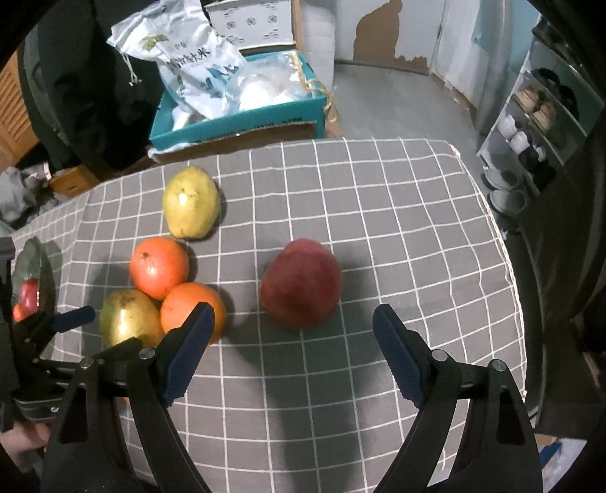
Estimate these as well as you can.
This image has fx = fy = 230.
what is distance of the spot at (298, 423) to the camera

approximately 165 millimeters

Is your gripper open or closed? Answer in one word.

Open

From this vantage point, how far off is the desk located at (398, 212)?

approximately 248 millimeters

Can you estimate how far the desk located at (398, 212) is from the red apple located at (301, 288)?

approximately 158 millimeters

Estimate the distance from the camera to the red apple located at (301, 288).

approximately 161 millimeters

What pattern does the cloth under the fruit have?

A grid of white lines

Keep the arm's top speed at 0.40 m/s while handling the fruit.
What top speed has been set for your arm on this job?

The arm's top speed is set to 0.40 m/s.

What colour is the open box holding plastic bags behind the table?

Teal blue

